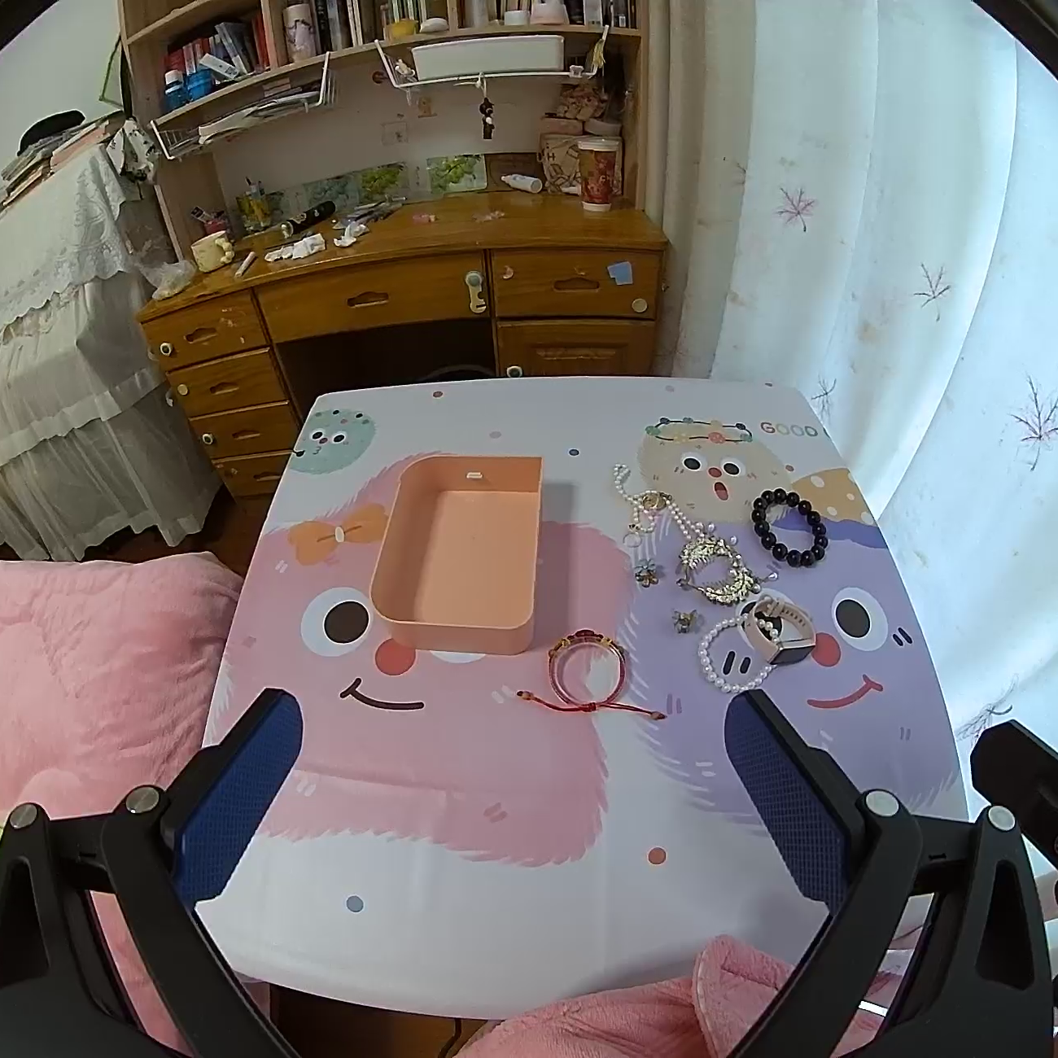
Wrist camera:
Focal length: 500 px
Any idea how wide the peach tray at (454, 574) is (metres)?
around 0.136 m

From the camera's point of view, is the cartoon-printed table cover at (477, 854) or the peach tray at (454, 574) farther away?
the peach tray

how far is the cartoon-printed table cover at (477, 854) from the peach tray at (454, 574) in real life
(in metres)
around 0.235 m

